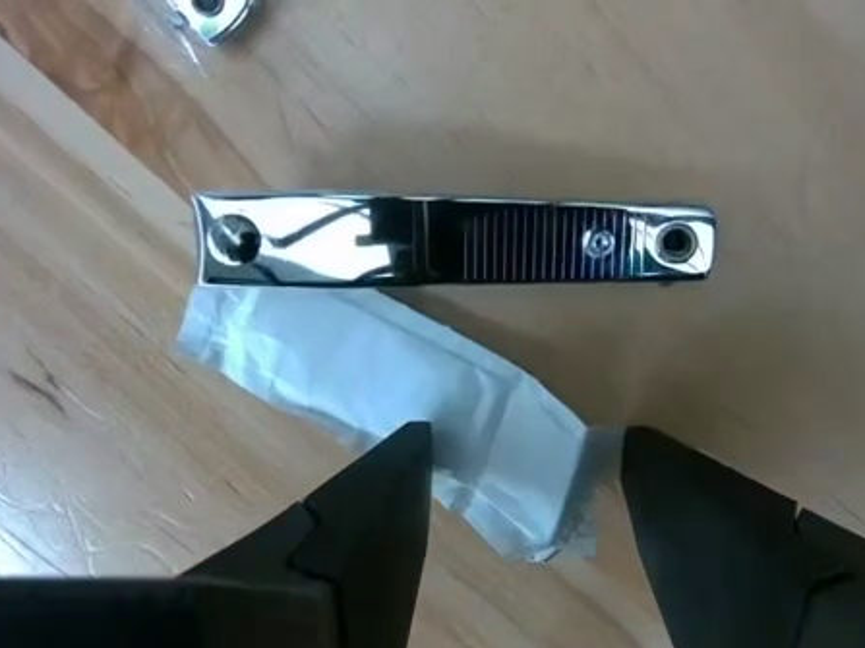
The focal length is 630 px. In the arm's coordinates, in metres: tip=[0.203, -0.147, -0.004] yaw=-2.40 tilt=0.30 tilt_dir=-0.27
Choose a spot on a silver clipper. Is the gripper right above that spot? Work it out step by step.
Silver clipper: pixel (453, 240)
Spot straight below the gripper: (534, 462)
Error right in the image ≈ -0.011 m
Error up in the image ≈ 0.037 m
Image right, in the arm's axes = (cos(yaw), sin(yaw)) = (cos(-2.40), sin(-2.40)) = (-0.737, -0.675)
Image up, in the arm's axes = (-sin(yaw), cos(yaw)) = (0.675, -0.737)
Move = error right * image right + error up * image up = -0.011 * (-0.737, -0.675) + 0.037 * (0.675, -0.737) = (0.033, -0.020) m
New position = tip + move = (0.203, -0.147) + (0.033, -0.020) = (0.236, -0.167) m
Length of the move = sqrt(0.033^2 + (-0.020)^2) = 0.039 m
Lined up (within 0.02 m)? 0.039 >= 0.02, so no
